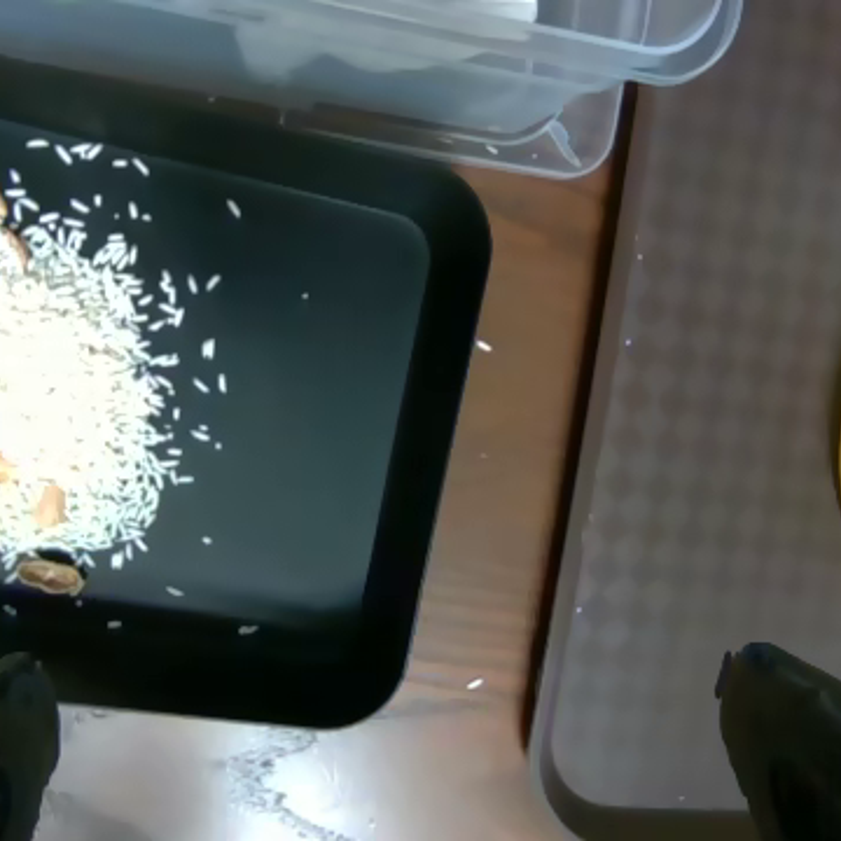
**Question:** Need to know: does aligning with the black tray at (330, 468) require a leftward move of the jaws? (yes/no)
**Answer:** Yes

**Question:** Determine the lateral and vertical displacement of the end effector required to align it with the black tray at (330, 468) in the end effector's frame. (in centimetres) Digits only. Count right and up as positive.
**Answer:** [-1.9, -6.7]

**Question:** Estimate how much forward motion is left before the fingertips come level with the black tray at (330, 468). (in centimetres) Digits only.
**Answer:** 17.4

